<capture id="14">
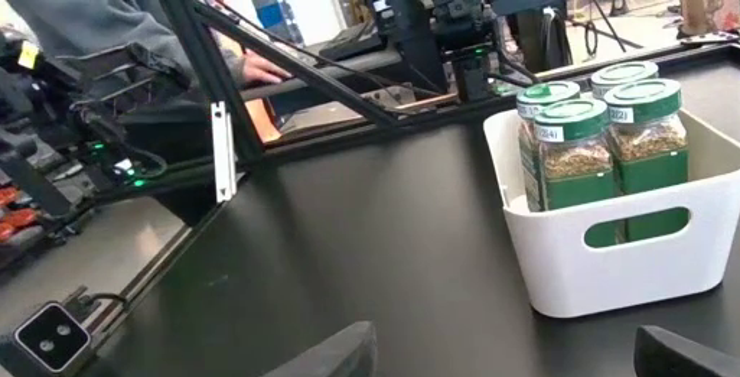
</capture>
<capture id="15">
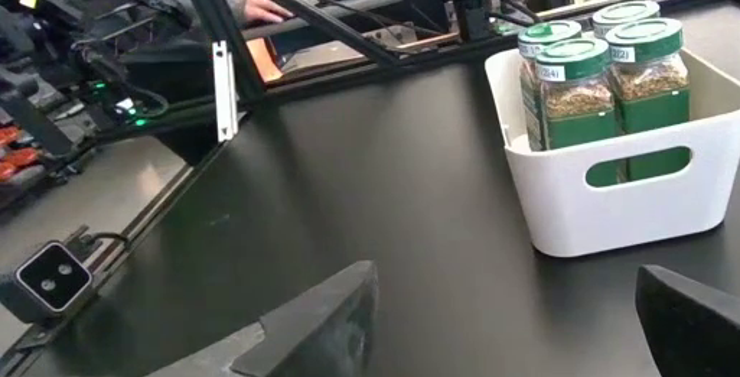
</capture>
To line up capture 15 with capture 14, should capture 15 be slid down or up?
Down.
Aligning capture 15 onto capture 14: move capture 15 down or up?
Down.
